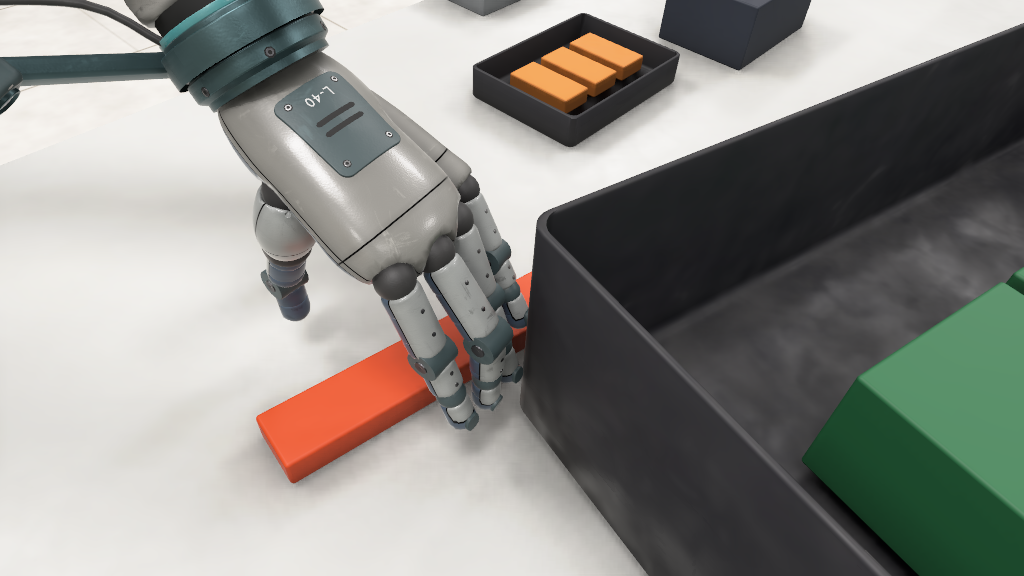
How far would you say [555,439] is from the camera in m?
0.334

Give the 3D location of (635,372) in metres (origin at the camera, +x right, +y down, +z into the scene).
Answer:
(0.044, 0.030, 0.247)

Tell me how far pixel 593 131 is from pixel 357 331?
260 mm

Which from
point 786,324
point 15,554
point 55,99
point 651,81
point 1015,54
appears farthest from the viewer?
point 55,99

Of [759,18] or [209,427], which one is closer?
[209,427]

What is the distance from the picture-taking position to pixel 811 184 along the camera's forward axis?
1.296 feet

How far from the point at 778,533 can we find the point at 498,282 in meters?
0.160

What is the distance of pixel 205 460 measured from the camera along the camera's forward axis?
1.104 ft

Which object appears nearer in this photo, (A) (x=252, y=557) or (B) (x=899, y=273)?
(A) (x=252, y=557)

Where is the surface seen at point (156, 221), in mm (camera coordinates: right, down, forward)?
(-236, -44, 455)

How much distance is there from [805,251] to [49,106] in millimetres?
2287

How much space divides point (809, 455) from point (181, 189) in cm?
42.9

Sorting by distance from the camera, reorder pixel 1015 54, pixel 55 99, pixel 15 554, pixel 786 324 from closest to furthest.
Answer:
pixel 15 554, pixel 786 324, pixel 1015 54, pixel 55 99

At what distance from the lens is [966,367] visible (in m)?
0.289

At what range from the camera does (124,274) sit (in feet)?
1.378

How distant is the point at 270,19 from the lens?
246 mm

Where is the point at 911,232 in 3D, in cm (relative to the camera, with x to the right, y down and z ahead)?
(27.7, -3.9, 47.6)

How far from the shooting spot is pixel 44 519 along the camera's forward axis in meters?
0.313

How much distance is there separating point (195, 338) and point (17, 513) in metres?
0.115

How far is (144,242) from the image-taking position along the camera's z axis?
0.440m

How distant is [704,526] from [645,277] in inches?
5.59

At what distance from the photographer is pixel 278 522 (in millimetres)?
317

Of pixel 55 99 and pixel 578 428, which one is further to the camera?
pixel 55 99
